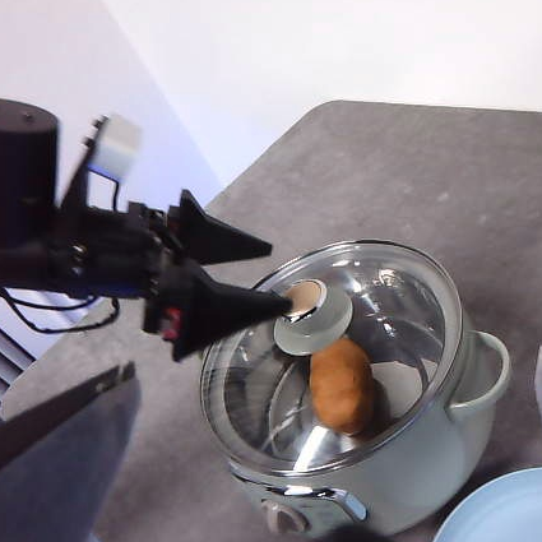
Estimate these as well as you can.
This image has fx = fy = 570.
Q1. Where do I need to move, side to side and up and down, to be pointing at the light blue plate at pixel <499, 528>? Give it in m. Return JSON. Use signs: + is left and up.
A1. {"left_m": -0.125, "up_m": -0.288}

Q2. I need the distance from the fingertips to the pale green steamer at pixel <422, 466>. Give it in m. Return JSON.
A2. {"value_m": 0.329}

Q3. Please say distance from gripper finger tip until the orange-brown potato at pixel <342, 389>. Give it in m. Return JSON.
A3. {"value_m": 0.366}

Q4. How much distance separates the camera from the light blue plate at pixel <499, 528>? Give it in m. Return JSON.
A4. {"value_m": 0.459}

